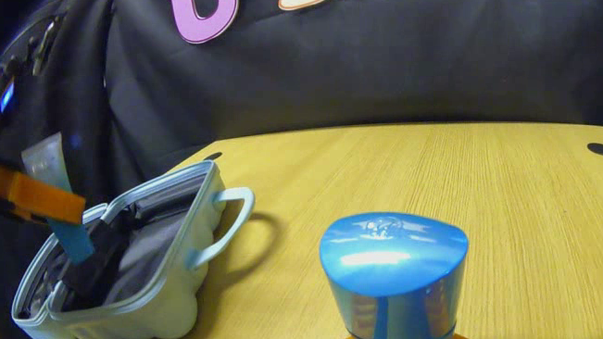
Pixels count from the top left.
Given the surface at x=231, y=337 and the surface at x=436, y=55, return the one farther from the camera.
surface at x=436, y=55

Given the surface at x=270, y=195 and the surface at x=252, y=44, return the one farther from the camera.
surface at x=252, y=44

Given the surface at x=234, y=308 and the surface at x=569, y=63, return the one farther from the camera.
surface at x=569, y=63

What distance is the surface at x=416, y=11 from the camera at in cm? Number only.
49.2

